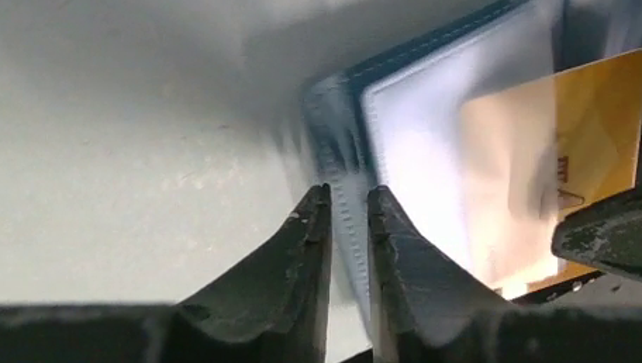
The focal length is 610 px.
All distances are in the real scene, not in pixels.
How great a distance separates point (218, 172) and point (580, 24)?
0.10 meters

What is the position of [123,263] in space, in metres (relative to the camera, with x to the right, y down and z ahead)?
(-0.050, 0.020, 0.158)

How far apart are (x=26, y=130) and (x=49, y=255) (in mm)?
35

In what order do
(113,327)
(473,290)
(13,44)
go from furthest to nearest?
(13,44)
(473,290)
(113,327)

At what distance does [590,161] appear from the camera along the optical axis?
0.552ft

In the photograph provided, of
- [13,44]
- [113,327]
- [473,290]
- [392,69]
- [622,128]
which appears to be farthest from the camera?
[622,128]

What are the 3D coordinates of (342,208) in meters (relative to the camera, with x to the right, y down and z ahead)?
(0.006, 0.007, 0.167)

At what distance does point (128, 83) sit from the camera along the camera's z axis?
128 millimetres

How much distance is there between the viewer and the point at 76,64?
122 millimetres

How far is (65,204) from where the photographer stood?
0.14 meters

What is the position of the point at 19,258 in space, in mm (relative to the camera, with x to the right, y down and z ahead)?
(-70, 17, 146)

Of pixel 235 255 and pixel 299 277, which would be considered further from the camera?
pixel 235 255

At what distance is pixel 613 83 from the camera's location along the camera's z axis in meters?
0.15

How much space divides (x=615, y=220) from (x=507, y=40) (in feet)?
0.19

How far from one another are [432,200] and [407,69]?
0.136ft

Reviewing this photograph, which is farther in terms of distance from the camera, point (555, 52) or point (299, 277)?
point (555, 52)

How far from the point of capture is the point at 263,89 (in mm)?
141

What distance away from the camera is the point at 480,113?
0.15m

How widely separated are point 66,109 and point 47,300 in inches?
2.16

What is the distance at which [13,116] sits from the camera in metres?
0.12

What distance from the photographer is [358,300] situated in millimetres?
200

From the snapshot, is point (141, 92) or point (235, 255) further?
point (235, 255)
